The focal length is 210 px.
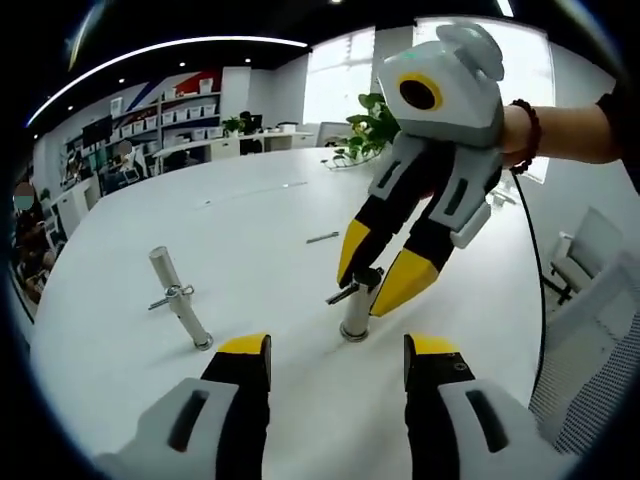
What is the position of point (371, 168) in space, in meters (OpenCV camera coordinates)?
(0.146, -0.286, 0.764)

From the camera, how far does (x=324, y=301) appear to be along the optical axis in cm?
20.0

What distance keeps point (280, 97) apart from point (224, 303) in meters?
5.515

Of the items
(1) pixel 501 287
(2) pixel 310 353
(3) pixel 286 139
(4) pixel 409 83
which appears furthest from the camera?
(3) pixel 286 139

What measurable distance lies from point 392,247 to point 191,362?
0.277 m

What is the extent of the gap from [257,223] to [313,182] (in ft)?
0.840

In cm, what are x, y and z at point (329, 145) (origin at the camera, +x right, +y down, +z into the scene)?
(-3.5, -93.6, 187.3)

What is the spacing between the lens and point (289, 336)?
0.162m

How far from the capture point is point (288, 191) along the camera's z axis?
1.519ft

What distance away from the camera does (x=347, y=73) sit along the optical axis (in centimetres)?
270.9

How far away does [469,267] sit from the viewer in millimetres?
262

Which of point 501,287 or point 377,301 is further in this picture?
point 501,287

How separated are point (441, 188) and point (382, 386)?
14.4cm

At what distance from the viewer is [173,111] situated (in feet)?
9.842

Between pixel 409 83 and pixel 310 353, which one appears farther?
pixel 310 353

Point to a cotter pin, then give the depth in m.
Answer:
(340,293), 0.133 m

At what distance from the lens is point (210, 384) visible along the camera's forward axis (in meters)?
0.055

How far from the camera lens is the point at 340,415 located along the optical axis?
10.7 centimetres
